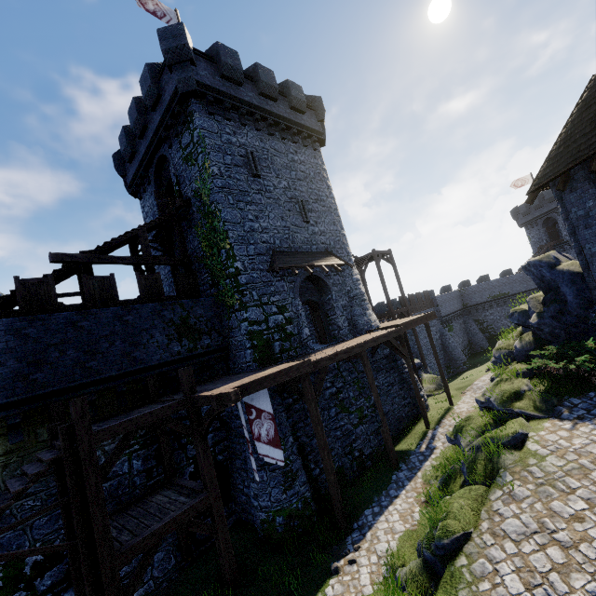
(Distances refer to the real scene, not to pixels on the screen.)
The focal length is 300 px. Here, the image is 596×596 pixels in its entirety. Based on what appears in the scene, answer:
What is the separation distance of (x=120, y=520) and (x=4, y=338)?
679 cm

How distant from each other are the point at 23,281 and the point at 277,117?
15.6 m

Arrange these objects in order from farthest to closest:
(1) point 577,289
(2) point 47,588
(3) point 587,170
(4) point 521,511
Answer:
(1) point 577,289, (3) point 587,170, (2) point 47,588, (4) point 521,511

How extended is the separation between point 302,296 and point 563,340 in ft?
39.6

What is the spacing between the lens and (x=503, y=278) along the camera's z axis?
4122 cm

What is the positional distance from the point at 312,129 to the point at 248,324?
48.9 ft

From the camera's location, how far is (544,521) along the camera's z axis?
639 centimetres

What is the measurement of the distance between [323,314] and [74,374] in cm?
1235

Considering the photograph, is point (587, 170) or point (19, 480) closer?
point (19, 480)

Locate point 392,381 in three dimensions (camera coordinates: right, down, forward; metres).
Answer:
(5.84, 5.15, 18.41)

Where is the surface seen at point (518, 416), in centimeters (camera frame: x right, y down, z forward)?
(780, 421, 1055)

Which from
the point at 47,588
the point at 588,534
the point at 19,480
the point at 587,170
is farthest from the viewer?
the point at 587,170

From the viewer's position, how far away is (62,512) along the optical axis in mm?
8297

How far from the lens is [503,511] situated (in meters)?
6.96

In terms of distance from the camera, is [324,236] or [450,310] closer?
[324,236]

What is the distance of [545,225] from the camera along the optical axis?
44969 millimetres

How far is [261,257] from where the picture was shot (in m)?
15.2

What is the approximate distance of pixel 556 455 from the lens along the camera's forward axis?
7793 millimetres

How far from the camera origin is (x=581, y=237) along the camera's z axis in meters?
11.6

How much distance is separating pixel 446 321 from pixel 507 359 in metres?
23.1

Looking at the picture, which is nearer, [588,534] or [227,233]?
[588,534]

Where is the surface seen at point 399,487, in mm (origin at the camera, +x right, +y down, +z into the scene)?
(4090, 7671, 12062)

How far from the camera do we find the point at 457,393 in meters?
22.1
